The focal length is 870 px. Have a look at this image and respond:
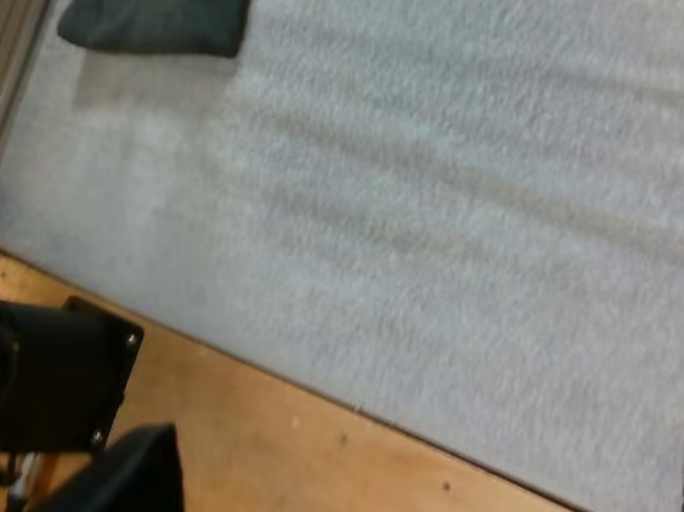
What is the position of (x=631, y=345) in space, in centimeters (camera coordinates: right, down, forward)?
(14.3, 4.4, 42.7)

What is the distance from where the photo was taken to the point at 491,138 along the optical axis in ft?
1.59

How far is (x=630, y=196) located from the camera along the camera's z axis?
0.43 m

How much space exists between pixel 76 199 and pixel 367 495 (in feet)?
1.10

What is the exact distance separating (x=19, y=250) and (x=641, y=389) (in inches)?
19.27

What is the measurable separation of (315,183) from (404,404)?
0.15 meters

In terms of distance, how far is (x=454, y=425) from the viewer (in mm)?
468

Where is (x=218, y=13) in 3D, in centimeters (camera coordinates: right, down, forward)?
(-8.7, -17.0, 61.6)

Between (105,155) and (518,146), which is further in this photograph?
(105,155)

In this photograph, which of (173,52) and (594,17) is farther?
(173,52)

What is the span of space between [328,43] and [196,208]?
5.66 inches

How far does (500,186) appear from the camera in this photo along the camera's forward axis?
1.562 ft

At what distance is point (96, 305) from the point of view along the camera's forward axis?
638 mm

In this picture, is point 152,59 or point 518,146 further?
point 152,59

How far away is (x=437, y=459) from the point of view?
46.7 centimetres

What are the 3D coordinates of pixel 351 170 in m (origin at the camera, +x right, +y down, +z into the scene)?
(0.006, -0.052, 0.534)

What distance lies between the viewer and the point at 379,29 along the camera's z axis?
0.54m

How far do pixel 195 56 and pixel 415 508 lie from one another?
35.3 cm

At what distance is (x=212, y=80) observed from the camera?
0.62m

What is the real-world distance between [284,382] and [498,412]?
0.460ft

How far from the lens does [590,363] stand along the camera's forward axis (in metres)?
0.44
